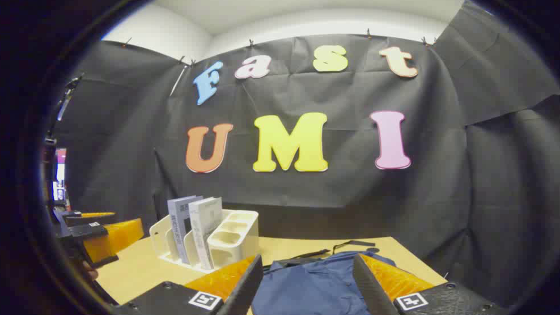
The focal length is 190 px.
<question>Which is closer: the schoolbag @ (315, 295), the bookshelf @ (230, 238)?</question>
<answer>The schoolbag is closer.</answer>
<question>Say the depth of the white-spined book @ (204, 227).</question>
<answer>Looks like 481 mm.</answer>
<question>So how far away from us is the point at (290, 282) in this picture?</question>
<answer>339 mm from the camera.</answer>
